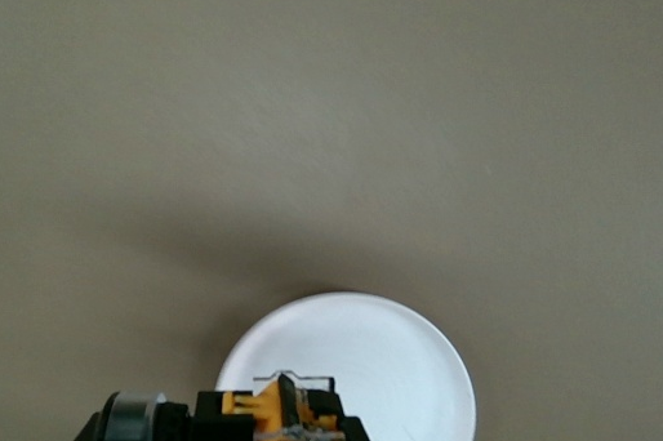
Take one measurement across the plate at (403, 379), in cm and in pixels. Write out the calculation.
Actual size ≈ 16.9 cm
Opposite edges: (259, 322), (475, 425)
Size in pixels = √((475 − 259)² + (425 − 322)²) = 239 px
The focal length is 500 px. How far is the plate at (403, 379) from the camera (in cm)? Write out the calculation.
Distance from the camera = focal length × actual size / size in pixels = 500 × 16.9 / 239 = 35.4 cm
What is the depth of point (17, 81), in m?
0.349
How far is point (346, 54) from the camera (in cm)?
33.6
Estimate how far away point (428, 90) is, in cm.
33.7
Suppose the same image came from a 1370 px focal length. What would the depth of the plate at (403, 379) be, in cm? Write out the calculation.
Distance from the camera = focal length × actual size / size in pixels = 1370 × 16.9 / 239 = 96.9 cm
